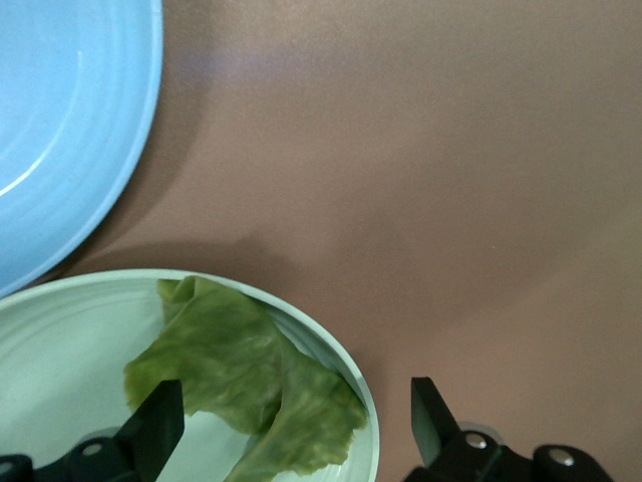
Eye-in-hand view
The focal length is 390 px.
1. you're the gripper. is the plate at x=72, y=331 less than 0.2 m from your fingertips? (Y/N)
Y
2. What two moves in the plane at right angles to the fingers would put the TCP in line with the wrinkly green lettuce (metres)? Reply in plain English.
Move 0.021 m left and 0.014 m up.
3. Estimate the distance between the camera and the wrinkly green lettuce. Answer in metres. Reply in plain English.
The depth is 0.147 m.
